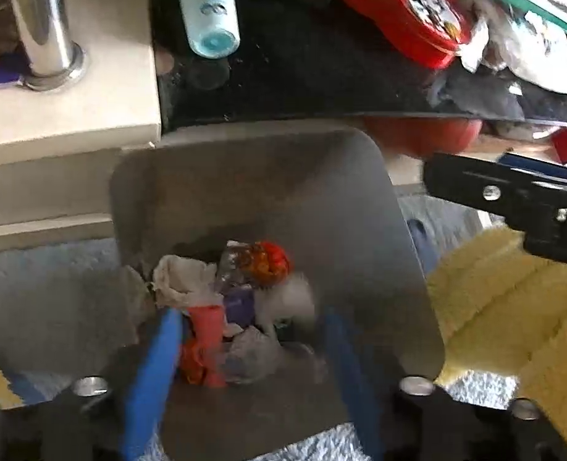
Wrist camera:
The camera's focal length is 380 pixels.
The estimated depth of the grey metal trash bin at (x=367, y=215) from the camera is twenty-nine centimetres.
Of the spray bottle at (x=206, y=5) and point (x=103, y=209), the camera is closer to the spray bottle at (x=206, y=5).
In terms of distance to the camera, between point (x=433, y=321) and point (x=354, y=84) the larger belongs to point (x=354, y=84).
The depth at point (x=546, y=9) is seventeen centimetres.
Measured from the camera, point (x=556, y=204) is nine centimetres away.
